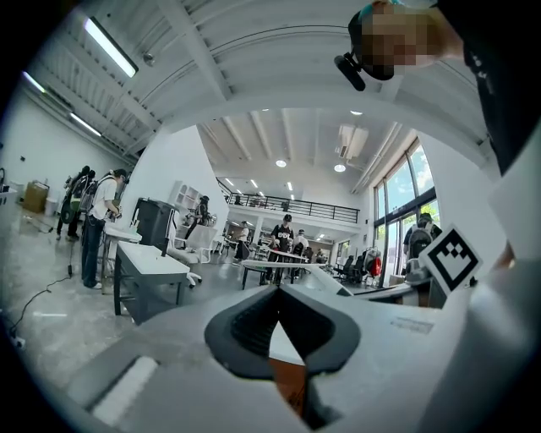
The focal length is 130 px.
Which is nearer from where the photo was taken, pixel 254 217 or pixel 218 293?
pixel 218 293

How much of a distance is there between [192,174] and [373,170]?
6.552 metres

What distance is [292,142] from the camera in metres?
5.462

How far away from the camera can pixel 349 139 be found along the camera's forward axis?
3.749 metres

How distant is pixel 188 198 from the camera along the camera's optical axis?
322.7 cm

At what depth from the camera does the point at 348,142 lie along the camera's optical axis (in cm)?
381.2

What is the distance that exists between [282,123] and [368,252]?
6.059 meters

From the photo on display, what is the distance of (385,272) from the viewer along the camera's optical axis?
322.1 centimetres

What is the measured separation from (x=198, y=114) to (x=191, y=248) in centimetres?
195.2

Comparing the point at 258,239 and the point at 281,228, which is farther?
the point at 258,239

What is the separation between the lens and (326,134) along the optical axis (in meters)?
4.401

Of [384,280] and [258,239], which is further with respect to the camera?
[258,239]

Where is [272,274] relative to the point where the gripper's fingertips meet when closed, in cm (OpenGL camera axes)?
(-1.3, -118.5, -256.8)

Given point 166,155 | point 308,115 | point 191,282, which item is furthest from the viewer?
point 308,115

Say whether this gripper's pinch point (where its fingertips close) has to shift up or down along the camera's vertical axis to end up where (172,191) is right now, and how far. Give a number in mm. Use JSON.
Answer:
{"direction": "up", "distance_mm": 780}

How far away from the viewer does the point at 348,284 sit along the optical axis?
11.793ft

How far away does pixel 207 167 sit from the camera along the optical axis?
12.570 feet

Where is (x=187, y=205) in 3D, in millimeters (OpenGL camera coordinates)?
(-2455, 387, -3237)

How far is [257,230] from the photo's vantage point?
6.224m

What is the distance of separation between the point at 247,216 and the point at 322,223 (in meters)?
3.765

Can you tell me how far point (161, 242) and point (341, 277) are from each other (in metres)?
5.533

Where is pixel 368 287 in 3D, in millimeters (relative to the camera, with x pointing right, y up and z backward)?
(3065, -2239, -3226)

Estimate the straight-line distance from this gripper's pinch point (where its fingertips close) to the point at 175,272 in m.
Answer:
1.029

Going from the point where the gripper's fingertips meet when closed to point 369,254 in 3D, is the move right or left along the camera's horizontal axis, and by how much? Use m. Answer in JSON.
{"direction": "right", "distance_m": 3.331}

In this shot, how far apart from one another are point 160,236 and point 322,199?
6.400 metres

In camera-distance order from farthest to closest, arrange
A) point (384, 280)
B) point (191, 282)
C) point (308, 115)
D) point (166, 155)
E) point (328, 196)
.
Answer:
point (328, 196) → point (308, 115) → point (384, 280) → point (166, 155) → point (191, 282)

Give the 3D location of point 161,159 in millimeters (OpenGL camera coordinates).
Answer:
(-2475, 1313, -2125)
